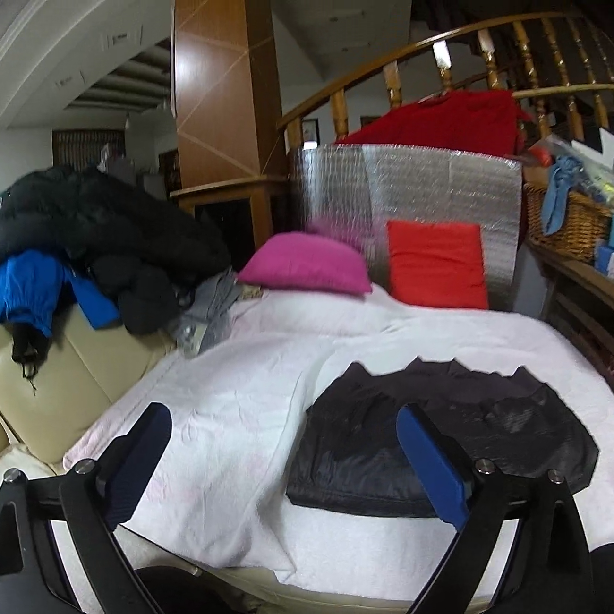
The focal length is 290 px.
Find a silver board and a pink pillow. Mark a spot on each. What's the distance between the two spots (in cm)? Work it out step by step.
Silver board: pixel (405, 185), depth ≈ 100.0 cm
Pink pillow: pixel (307, 263), depth ≈ 82.3 cm
Difference in the image plane ≈ 57.3 cm
Depth difference = 100.0 − 82.3 = 17.7 cm
Straight-line distance = √(difference in the image plane² + depth difference²) = √(57.3² + 17.7²) = 60.0 cm
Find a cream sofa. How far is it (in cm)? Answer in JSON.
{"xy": [47, 377], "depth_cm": 46.2}
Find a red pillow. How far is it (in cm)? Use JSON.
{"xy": [437, 261], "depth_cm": 95.8}
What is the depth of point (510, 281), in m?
0.966
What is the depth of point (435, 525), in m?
0.278
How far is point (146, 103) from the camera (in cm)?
337.7
